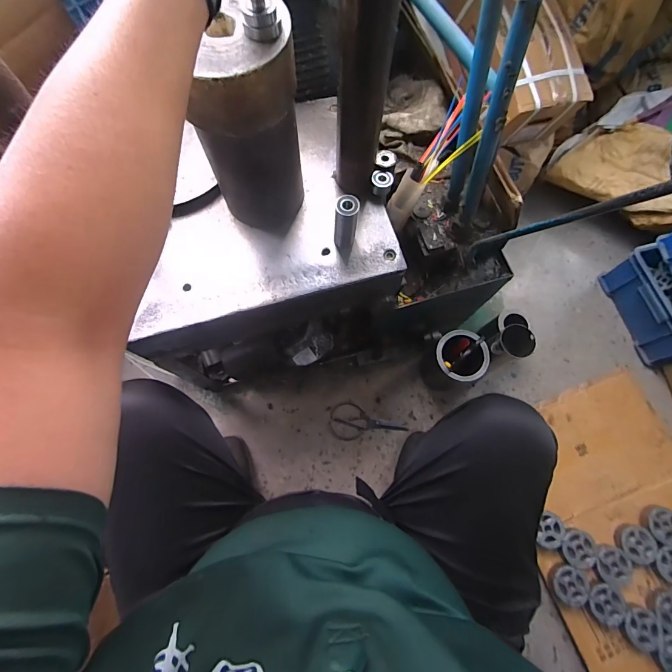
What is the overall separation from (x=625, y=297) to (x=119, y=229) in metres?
1.266

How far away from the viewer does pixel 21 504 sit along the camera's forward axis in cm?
16.8

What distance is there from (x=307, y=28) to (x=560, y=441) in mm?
1084

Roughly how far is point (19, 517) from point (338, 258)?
19.37 inches

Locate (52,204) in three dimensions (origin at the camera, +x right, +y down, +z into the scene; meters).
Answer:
(-0.146, -0.068, 0.185)

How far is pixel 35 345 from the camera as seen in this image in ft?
0.608

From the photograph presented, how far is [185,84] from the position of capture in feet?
0.870

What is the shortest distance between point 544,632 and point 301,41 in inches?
53.60

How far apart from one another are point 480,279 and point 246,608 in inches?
28.43

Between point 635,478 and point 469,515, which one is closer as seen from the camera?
point 469,515

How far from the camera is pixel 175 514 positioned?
496 mm

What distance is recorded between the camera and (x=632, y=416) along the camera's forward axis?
0.953 meters

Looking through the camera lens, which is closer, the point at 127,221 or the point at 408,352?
the point at 127,221

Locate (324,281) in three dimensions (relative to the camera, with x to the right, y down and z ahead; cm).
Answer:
(-1.8, -8.7, 57.0)

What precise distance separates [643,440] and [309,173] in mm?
1050

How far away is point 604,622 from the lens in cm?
80.3

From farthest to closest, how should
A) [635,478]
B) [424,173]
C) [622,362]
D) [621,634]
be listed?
[622,362]
[635,478]
[621,634]
[424,173]

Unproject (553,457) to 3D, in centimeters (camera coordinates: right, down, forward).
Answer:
(28.9, 16.2, 47.7)

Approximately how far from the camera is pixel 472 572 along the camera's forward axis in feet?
1.431

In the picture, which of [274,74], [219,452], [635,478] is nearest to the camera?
[274,74]

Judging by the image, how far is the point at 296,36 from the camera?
665 mm

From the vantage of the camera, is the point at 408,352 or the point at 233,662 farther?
the point at 408,352

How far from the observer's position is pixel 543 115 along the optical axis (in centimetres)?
86.8
